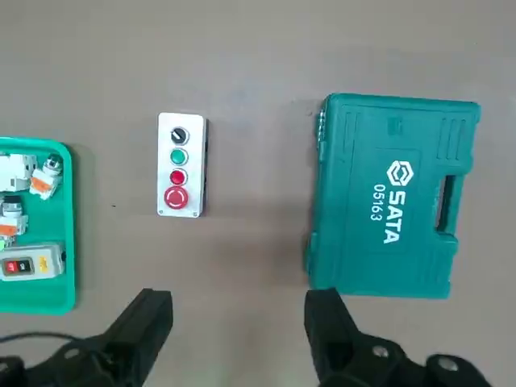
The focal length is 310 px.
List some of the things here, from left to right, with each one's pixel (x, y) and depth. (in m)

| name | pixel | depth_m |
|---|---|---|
| green plastic tray | [52, 219] | 0.590 |
| green plastic tool case | [392, 171] | 0.512 |

